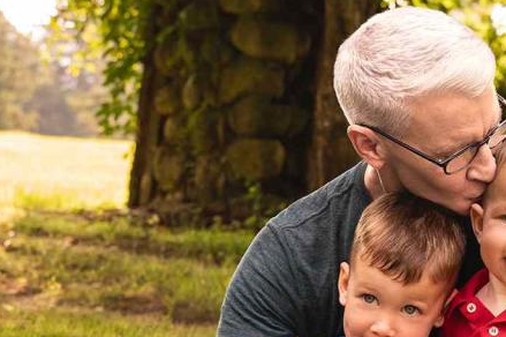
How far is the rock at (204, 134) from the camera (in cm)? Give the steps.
Opposite edges: (206, 107), (206, 155)
Physical size ≈ 36.7 cm
Size in pixels = 155 - 107 = 48 px
Focal length ≈ 1190 px
Distance = focal length * physical size / size in pixels = 1190 * 36.7 / 48 = 909.9 cm
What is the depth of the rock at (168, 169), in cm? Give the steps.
Opposite edges: (171, 150), (165, 191)
Physical size ≈ 32.5 cm
Size in pixels = sqrt((171 - 165)^2 + (191 - 150)^2) = 41 px
Distance = focal length * physical size / size in pixels = 1190 * 32.5 / 41 = 943.3 cm
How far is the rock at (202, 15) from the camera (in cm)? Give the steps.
Opposite edges: (180, 15), (218, 15)
Physical size ≈ 28.2 cm
Size in pixels = 218 - 180 = 38 px
Distance = focal length * physical size / size in pixels = 1190 * 28.2 / 38 = 883.1 cm
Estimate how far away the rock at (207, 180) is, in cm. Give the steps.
Opposite edges: (207, 155), (207, 200)
Physical size ≈ 34.6 cm
Size in pixels = 200 - 155 = 45 px
Distance = focal length * physical size / size in pixels = 1190 * 34.6 / 45 = 915.0 cm
